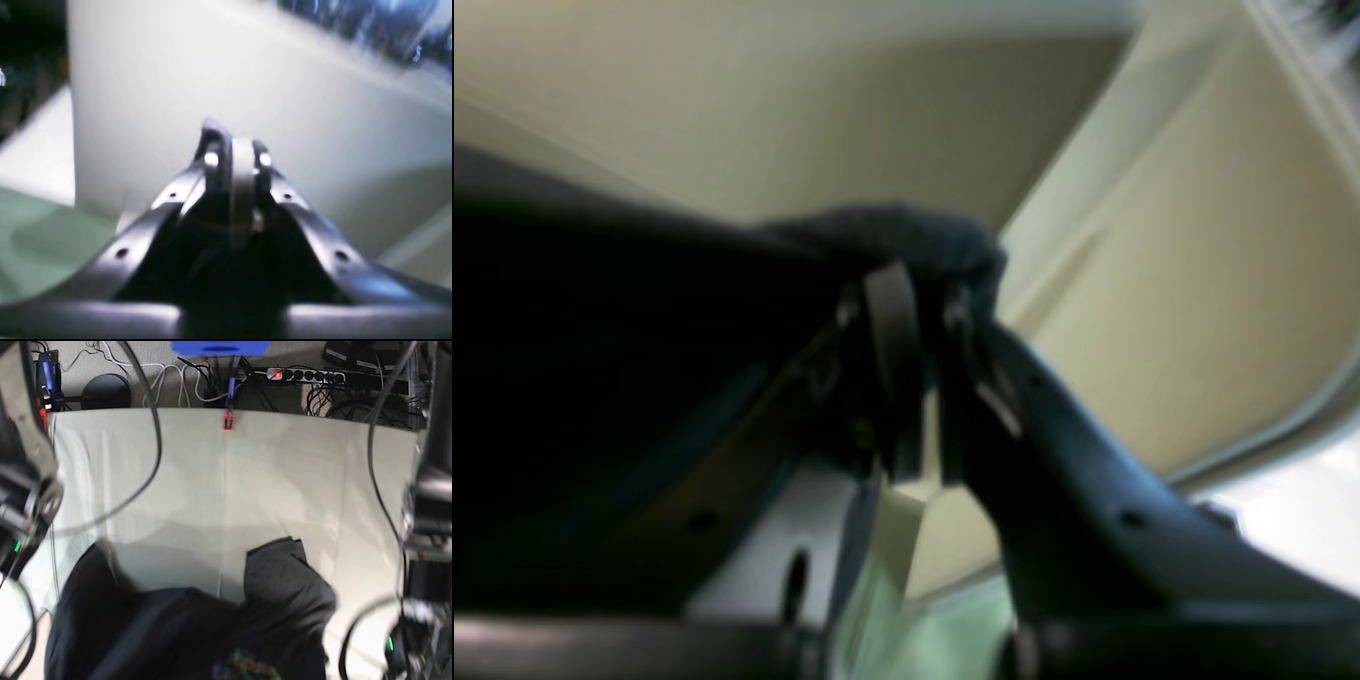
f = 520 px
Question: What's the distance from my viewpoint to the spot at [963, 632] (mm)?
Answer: 516 mm

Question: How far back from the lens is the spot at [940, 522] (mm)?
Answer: 523 mm

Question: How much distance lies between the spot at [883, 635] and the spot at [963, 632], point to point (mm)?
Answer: 85 mm

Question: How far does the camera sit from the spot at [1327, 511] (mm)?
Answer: 838 mm

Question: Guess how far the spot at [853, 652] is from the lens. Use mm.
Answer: 463 mm

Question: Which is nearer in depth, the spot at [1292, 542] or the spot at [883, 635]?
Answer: The spot at [883, 635]

